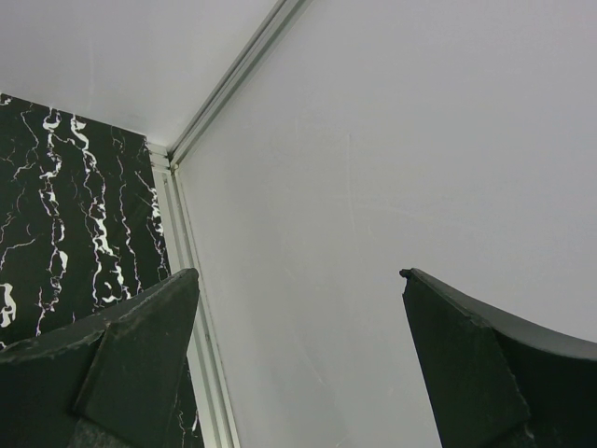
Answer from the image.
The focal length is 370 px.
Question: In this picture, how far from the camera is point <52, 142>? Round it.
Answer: 22 in

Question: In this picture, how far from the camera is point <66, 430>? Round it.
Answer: 3 in

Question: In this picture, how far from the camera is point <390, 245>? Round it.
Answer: 17 in

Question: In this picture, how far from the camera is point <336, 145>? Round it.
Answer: 19 in

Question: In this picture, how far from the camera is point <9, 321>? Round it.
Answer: 16 in

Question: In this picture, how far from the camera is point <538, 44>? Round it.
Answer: 13 in

